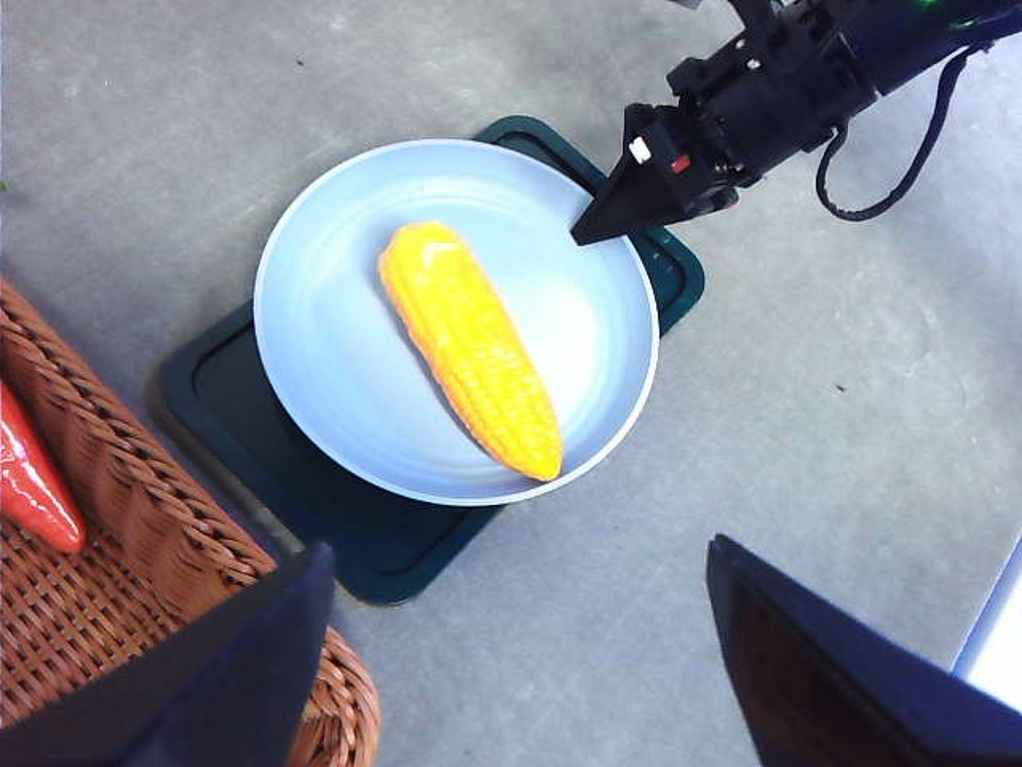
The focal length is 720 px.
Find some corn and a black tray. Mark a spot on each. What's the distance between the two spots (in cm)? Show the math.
Corn: at (444, 299), depth ≈ 36.7 cm
Black tray: at (392, 542), depth ≈ 34.2 cm
Gap across the image ≈ 12.0 cm
Depth gap = 36.7 - 34.2 = 2.5 cm
Straight-line distance = √(gap across the image² + depth gap²) = √(12.0² + 2.5²) = 12.3 cm
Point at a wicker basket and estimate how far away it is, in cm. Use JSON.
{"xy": [165, 558], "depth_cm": 29.1}
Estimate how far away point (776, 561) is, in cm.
38.0
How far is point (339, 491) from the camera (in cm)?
34.7
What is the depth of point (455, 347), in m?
0.36
